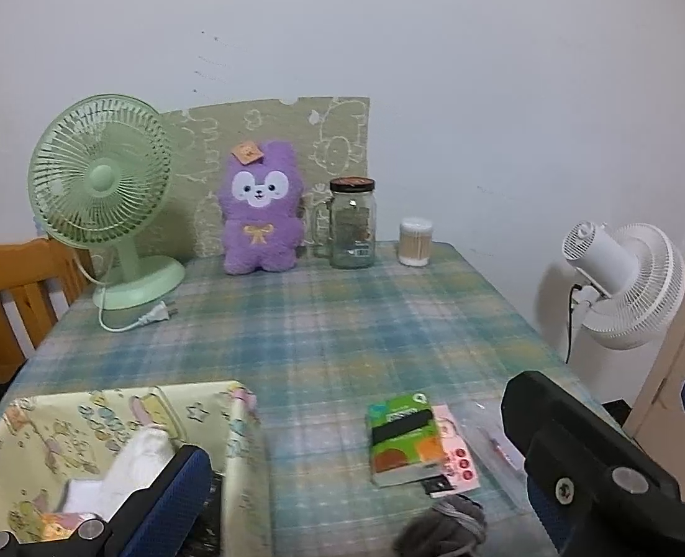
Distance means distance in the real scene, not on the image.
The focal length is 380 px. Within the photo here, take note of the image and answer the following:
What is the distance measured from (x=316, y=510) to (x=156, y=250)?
0.600 m

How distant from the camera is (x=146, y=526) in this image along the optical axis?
0.065 m

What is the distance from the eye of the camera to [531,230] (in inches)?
30.40

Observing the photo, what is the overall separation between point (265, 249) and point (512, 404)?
0.542 meters

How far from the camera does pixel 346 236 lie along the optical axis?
598 millimetres

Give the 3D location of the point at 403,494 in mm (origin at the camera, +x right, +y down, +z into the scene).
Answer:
(44, 159, 248)

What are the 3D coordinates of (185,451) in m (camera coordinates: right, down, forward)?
(-0.047, 0.049, 0.098)

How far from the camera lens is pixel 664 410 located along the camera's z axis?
2.988 ft

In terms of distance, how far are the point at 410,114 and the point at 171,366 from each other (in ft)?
1.845

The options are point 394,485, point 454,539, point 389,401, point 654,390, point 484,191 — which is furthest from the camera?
point 654,390

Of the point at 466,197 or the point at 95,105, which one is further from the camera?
the point at 466,197

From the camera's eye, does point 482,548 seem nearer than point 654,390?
Yes

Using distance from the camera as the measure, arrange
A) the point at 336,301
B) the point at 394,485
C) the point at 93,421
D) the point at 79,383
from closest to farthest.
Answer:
1. the point at 93,421
2. the point at 394,485
3. the point at 79,383
4. the point at 336,301

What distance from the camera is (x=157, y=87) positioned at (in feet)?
1.823

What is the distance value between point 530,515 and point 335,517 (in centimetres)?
14.7

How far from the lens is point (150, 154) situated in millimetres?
455

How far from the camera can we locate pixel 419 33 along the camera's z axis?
0.579m

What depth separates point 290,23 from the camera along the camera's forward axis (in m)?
0.548

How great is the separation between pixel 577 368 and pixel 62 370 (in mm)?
1270

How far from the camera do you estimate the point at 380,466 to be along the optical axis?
0.251m

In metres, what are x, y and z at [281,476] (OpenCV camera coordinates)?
(-0.050, 0.152, 0.267)

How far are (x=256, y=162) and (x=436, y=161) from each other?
32.7 centimetres

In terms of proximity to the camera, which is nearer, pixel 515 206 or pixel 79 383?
pixel 79 383
